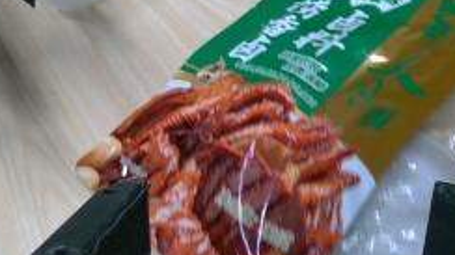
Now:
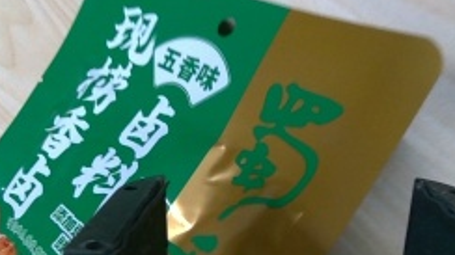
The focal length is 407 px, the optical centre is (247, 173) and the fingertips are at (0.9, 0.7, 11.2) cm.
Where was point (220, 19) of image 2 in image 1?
out of view
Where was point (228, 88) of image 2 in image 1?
[410, 3]
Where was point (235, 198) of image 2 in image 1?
[424, 42]
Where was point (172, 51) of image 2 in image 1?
out of view
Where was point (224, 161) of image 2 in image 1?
[413, 30]
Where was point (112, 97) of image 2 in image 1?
[316, 12]
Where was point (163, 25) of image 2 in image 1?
out of view
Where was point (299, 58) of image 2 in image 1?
out of view
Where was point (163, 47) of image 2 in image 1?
out of view
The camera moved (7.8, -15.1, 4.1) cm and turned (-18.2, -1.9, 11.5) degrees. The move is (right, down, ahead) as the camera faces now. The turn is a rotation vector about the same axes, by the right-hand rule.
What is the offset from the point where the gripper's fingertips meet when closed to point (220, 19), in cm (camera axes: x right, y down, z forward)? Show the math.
In image 1: out of view, so can't triangulate
Depth by eye ≈ 15.0 cm
Right of the camera = (x - centre x) · depth / focal length = (220 - 247) · 15.0 / 407 = -1.0 cm
Down from the camera = (y - centre y) · depth / focal length = (19 - 173) · 15.0 / 407 = -5.7 cm
Offset = (right, down, depth) - fingertips = (-1.0, -5.7, 15.0) - (0.9, 0.7, 11.2) = (-1.9, -6.4, 3.8) cm
Would the fingertips close on that exact spot? no
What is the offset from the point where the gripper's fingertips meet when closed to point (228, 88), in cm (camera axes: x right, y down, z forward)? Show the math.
In image 1: (410, 3)
Lens distortion: small
With the camera's turn undone = (410, 3) rotated by (18.2, 1.9, -11.5) degrees = (405, -225)
Disparity in y = -225 - 88 = -313 px
Pixels from centre = -225 - 173 = -398 px
Depth = (focal length · move down - pixels from centre · move ahead) / disparity = (407 · (-15.1) - (-398) · 4.1) / (-313) = (-6145.7 - (-1631.8)) / (-313) = -4513.9 / (-313) = 14.4 cm
Right of the camera = (x - centre x) · depth / focal length = (228 - 247) · 14.4 / 407 = -0.7 cm
Down from the camera = (y - centre y) · depth / focal length = (88 - 173) · 14.4 / 407 = -3.0 cm
Offset = (right, down, depth) - fingertips = (-0.7, -3.0, 14.4) - (0.9, 0.7, 11.2) = (-1.6, -3.7, 3.2) cm
Would the fingertips close on that exact spot? no
